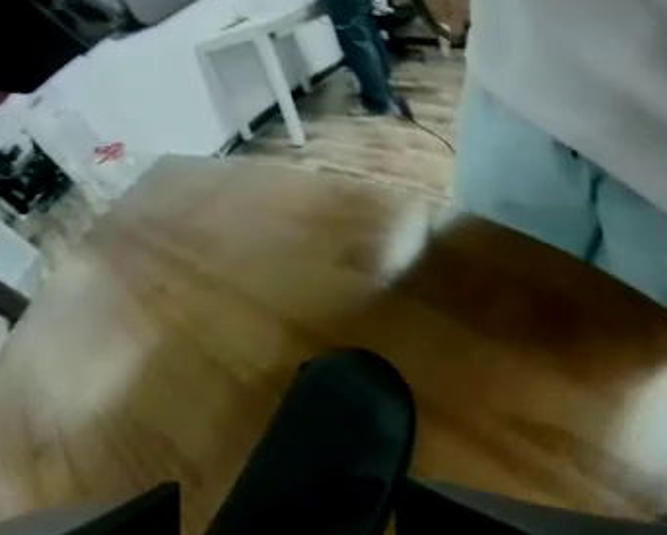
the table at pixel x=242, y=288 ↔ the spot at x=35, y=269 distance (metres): 3.651
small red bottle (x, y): can't see any small red bottle
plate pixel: plate not found
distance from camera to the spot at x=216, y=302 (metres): 0.235
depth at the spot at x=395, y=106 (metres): 1.891
